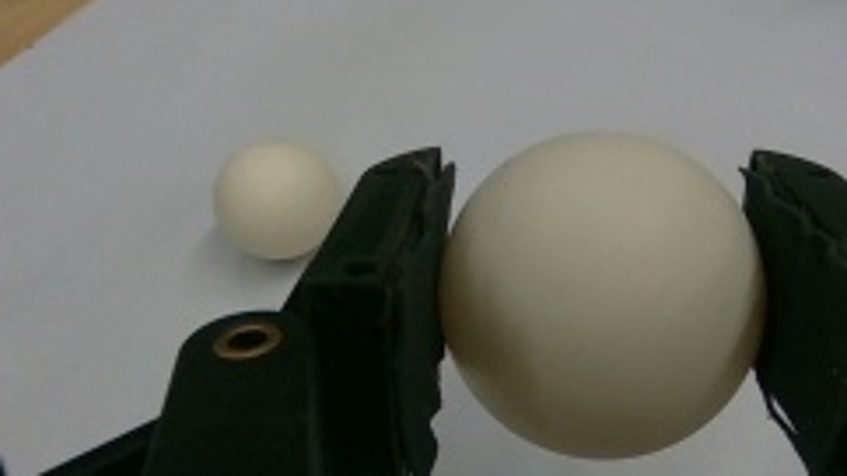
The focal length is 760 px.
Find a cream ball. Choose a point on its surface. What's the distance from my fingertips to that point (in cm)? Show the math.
Where the fingertips would meet: pixel (589, 241), depth ~ 11.4 cm
Cream ball: pixel (600, 292), depth ~ 7.1 cm
Ahead = object depth - fingertip depth = 7.1 - 11.4 = -4.3 cm
Right of the fingertips ~ -0.3 cm
Down from the fingertips ~ 0.2 cm
Total distance = sqrt(ahead**2 + right**2 + down**2) = sqrt((-4.3)**2 + (-0.3)**2 + 0.2**2) = 4.3 cm
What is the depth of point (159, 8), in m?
0.358
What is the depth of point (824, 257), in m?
0.068
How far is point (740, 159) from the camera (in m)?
0.274
